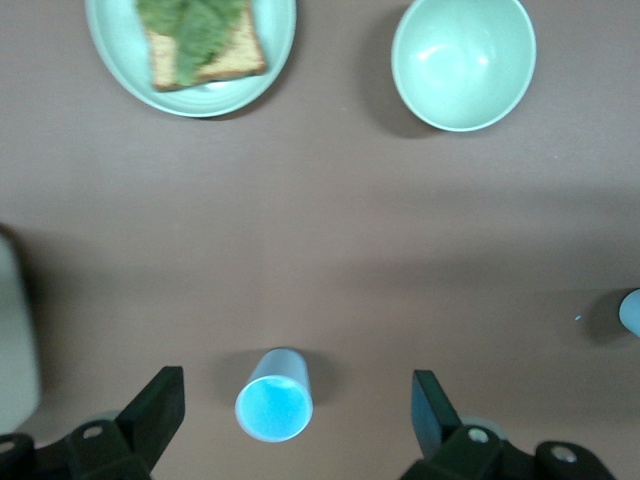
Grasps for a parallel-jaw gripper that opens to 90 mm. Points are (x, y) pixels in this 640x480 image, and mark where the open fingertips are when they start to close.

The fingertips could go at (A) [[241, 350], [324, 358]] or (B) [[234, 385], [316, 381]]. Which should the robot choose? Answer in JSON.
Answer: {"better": "B", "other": "slips"}

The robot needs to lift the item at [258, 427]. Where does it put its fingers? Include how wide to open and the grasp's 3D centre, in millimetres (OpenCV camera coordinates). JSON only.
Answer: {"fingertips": [[238, 382], [316, 393]], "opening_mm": 90, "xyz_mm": [-52, 164, 441]}

